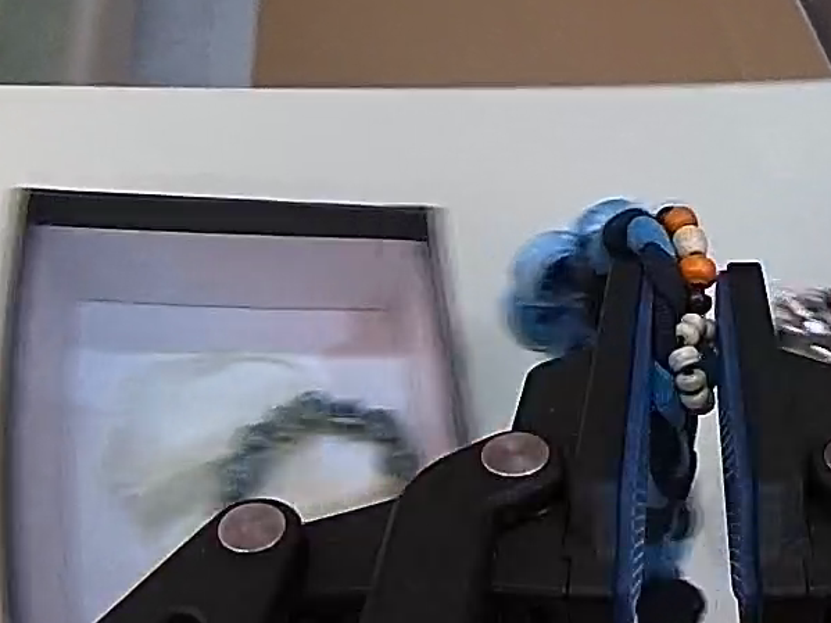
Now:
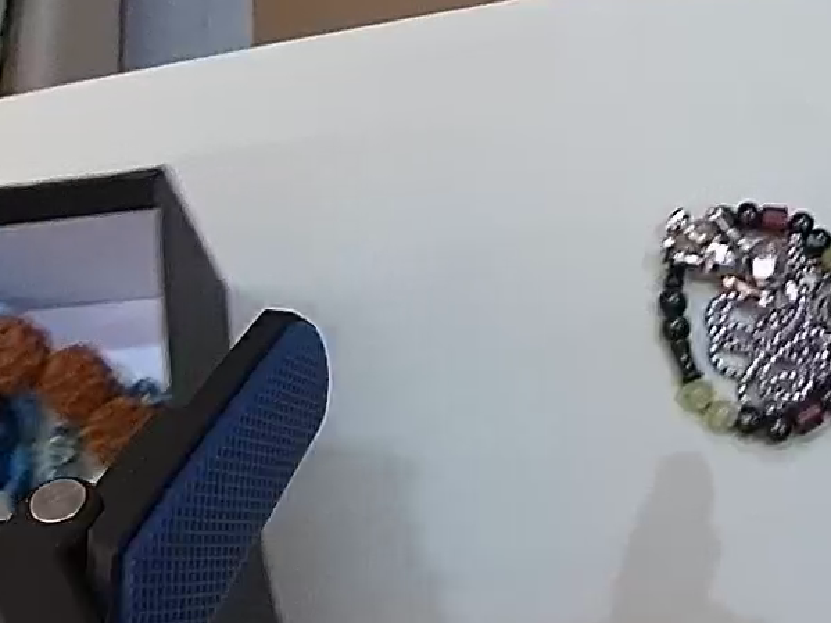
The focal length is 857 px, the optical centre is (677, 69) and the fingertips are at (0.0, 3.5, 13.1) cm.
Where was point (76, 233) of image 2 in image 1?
[315, 251]
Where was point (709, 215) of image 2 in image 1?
[808, 294]
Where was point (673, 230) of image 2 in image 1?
[778, 305]
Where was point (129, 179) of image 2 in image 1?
[393, 212]
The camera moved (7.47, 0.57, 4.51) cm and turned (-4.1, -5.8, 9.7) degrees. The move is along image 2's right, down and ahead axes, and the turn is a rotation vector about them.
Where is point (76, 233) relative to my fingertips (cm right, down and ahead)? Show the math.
In image 1: (315, 251)
Lens distortion: too large to triangulate
Depth ~ 15.8 cm
Right of the camera ~ -13.7 cm
Down from the camera ~ 3.8 cm
From the fingertips = (right, down, depth) - fingertips = (-13.7, 3.8, 15.8) - (0.0, 3.5, 13.1) = (-13.7, 0.3, 2.7) cm
Is that point where the fingertips would close? no
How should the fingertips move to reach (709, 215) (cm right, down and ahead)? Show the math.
In image 1: (808, 294)
Lens distortion: small
With the camera's turn undone = (808, 294) rotated by (4.1, 5.8, -9.7) degrees = (927, 201)
Parallax in x = 927 - 709 = 218 px
Pixels from centre = 927 - 677 = 250 px
Depth = (focal length * move right - pixels from centre * move ahead) / parallax = (857 * 7.47 - 250 * 4.51) / 218 = (6401.79 - 1127.5) / 218 = 5274.29 / 218 = 24.2 cm
Right of the camera = (x - centre x) * depth / focal length = (709 - 677) * 24.2 / 857 = 0.9 cm
Down from the camera = (y - centre y) * depth / focal length = (215 - 69) * 24.2 / 857 = 4.1 cm
From the fingertips = (right, down, depth) - fingertips = (0.9, 4.1, 24.2) - (0.0, 3.5, 13.1) = (0.9, 0.6, 11.1) cm
Is that point where the fingertips would close? no
